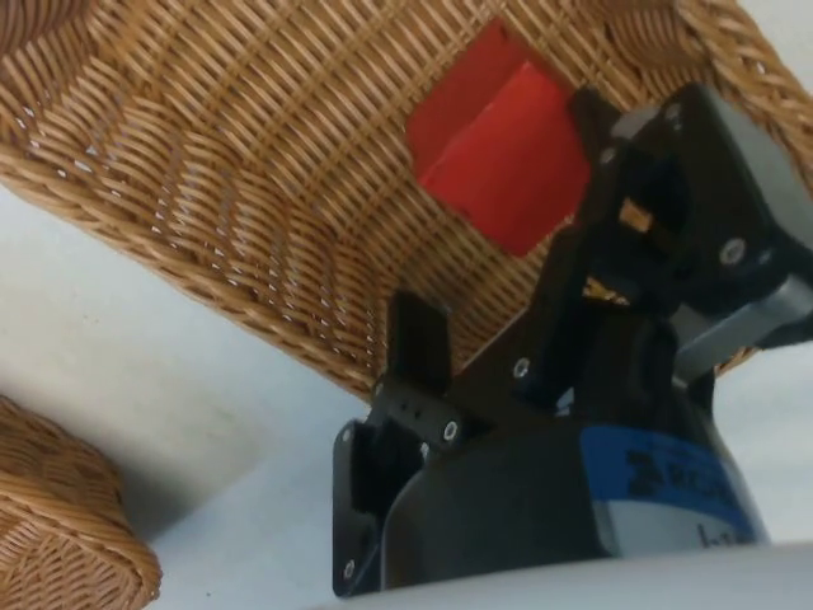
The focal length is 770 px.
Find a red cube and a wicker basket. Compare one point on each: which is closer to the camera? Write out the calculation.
Red cube: pixel (501, 155), depth ≈ 24.2 cm
Wicker basket: pixel (228, 203), depth ≈ 28.7 cm
Comparison: 24.2 < 28.7
Closer to the camera: red cube
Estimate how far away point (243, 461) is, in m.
0.43
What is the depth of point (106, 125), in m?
0.27
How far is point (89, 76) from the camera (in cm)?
27.0
